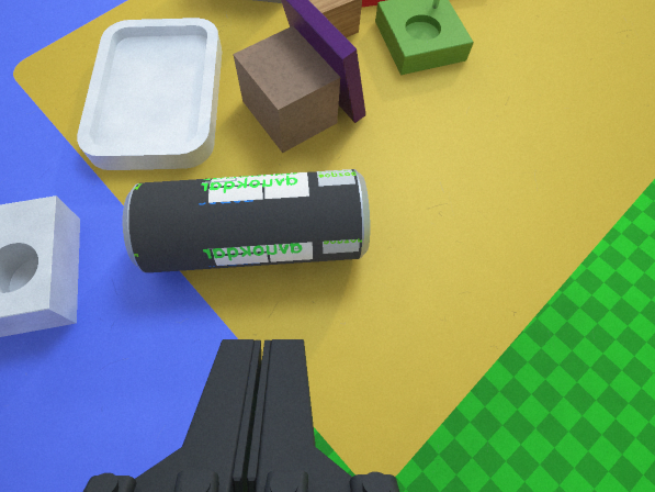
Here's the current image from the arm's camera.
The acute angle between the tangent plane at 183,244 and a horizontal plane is 49°.
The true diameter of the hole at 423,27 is 3 cm.
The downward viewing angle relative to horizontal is 67°.
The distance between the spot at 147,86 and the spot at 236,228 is 17 cm.
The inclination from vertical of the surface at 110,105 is 90°.
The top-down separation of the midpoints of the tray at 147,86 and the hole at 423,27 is 21 cm.
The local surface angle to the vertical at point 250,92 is 0°.
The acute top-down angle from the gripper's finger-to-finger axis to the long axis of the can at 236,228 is 3°.
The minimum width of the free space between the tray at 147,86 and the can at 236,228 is 3 cm.
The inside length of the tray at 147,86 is 11 cm.
